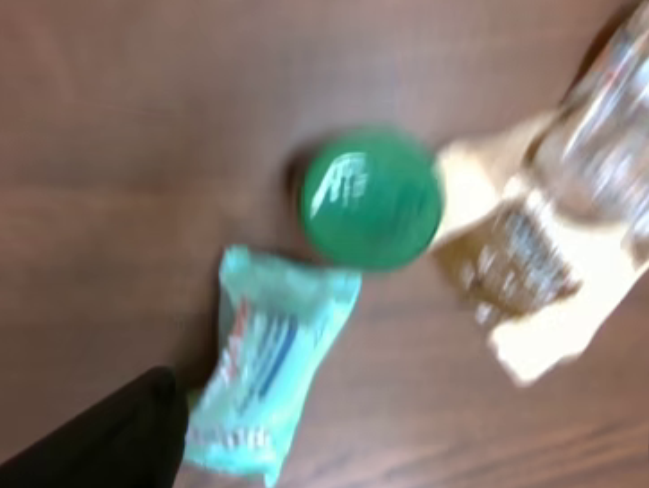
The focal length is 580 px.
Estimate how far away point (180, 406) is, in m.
0.097
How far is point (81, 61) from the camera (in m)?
0.308
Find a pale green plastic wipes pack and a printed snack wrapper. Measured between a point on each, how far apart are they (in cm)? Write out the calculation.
Pale green plastic wipes pack: at (285, 300), depth ≈ 31.3 cm
Printed snack wrapper: at (588, 192), depth ≈ 33.7 cm
Difference in the image plane ≈ 18.0 cm
Depth difference = 33.7 - 31.3 = 2.4 cm
Straight-line distance = √(difference in the image plane² + depth difference²) = √(18.0² + 2.4²) = 18.2 cm
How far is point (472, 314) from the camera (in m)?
0.362
